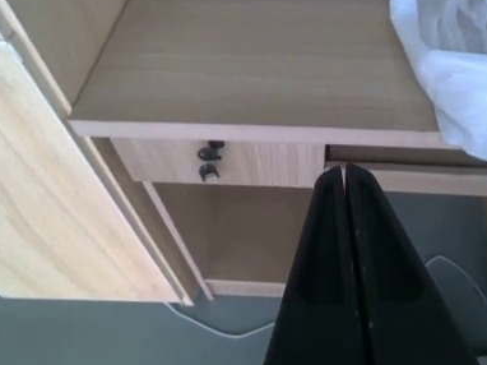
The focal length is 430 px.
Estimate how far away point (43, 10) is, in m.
0.487
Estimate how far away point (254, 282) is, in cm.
104.3
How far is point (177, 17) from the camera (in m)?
0.655
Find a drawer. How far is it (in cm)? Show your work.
Position in the image: (162, 160)
Edges: (122, 160), (323, 166)
Apparent span = sqrt((323 - 122)^2 + (166 - 160)^2) = 201 px
Real span: about 29.1 cm
Distance = focal length * real span / apparent span = 430 * 29.1 / 201 = 62.3 cm
